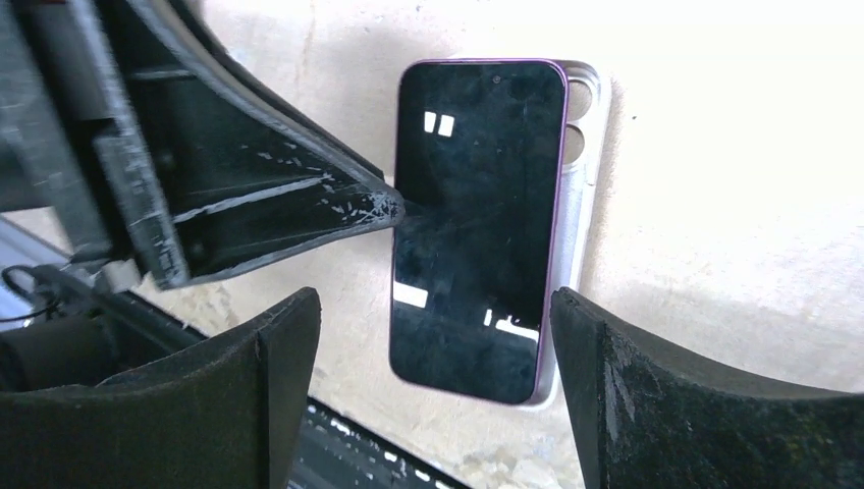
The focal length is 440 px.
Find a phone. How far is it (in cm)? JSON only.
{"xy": [481, 106], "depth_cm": 17.9}
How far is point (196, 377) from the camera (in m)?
0.075
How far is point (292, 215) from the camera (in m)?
0.155
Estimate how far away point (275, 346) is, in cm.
10.6
